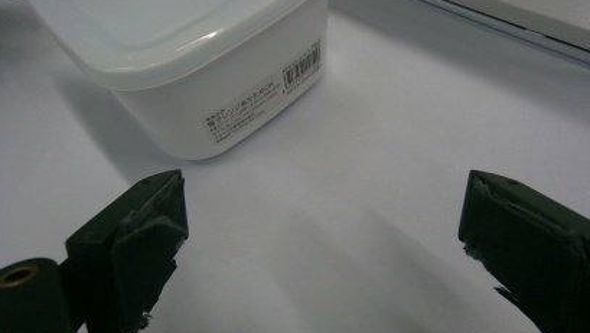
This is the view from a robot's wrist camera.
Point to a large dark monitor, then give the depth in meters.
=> I don't see the large dark monitor anywhere in the frame.
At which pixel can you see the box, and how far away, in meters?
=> (185,72), 0.11 m
